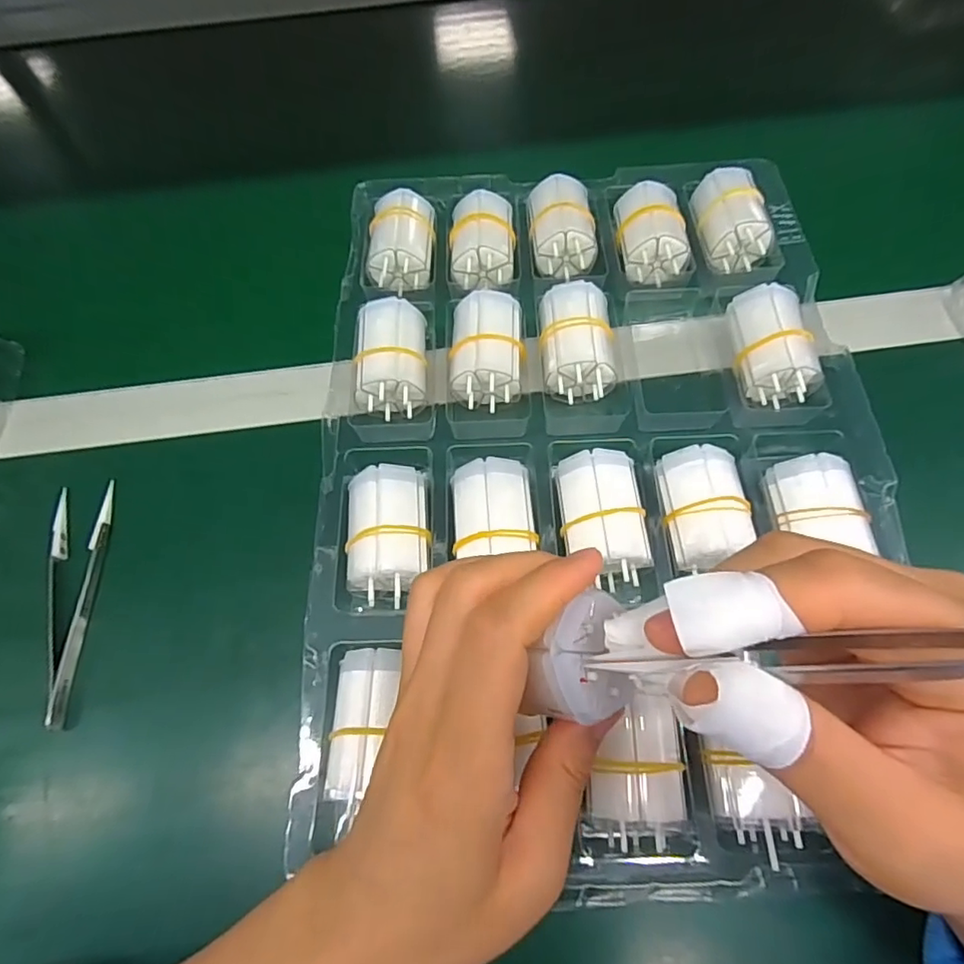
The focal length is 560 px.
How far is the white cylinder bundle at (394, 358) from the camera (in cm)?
31.8
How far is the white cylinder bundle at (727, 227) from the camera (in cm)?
35.8
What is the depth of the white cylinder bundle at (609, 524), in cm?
27.9
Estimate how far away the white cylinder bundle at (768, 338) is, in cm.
31.4
